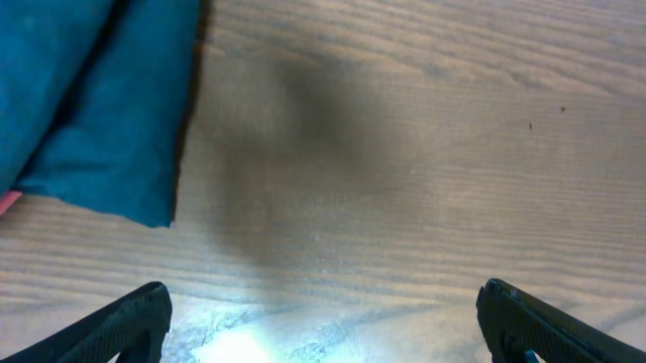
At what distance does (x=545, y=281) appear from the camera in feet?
0.84

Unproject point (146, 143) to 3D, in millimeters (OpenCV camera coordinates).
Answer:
(-107, -23, 196)

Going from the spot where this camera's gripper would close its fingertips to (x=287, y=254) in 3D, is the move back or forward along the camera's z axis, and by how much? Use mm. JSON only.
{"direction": "forward", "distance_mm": 135}

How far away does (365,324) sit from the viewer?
9.06 inches

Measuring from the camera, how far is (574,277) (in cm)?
26.0

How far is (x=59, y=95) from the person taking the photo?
15.8 centimetres

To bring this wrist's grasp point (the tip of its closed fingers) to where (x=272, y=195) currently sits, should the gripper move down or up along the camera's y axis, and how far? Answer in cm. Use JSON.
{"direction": "up", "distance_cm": 2.4}

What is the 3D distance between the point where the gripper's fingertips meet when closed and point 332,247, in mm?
141

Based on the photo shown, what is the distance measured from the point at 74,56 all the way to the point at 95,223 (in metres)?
0.11

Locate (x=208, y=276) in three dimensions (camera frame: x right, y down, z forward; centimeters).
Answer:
(-7.9, 6.4, 22.0)

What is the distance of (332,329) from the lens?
0.743ft

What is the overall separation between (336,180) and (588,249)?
216 millimetres

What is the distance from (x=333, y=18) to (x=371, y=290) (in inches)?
8.47

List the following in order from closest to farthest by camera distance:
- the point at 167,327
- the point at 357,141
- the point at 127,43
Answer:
the point at 167,327
the point at 127,43
the point at 357,141

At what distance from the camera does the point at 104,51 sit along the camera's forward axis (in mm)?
180

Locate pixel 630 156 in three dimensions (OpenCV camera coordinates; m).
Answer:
(0.270, -0.023, 0.287)

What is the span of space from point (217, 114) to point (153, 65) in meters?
0.05

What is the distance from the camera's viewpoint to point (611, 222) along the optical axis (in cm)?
27.3

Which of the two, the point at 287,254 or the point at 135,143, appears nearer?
the point at 135,143

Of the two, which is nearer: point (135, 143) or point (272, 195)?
point (135, 143)

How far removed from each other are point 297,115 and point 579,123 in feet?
0.81

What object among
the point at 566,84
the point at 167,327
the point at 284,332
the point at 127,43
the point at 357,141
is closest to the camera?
the point at 167,327

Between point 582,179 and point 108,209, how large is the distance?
0.36 m

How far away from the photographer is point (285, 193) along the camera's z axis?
237mm

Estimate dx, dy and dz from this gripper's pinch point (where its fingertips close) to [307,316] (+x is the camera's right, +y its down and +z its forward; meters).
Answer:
(-0.012, 0.059, 0.130)

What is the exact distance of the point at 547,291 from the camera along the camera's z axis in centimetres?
25.4

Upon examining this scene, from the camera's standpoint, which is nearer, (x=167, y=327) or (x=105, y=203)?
(x=167, y=327)
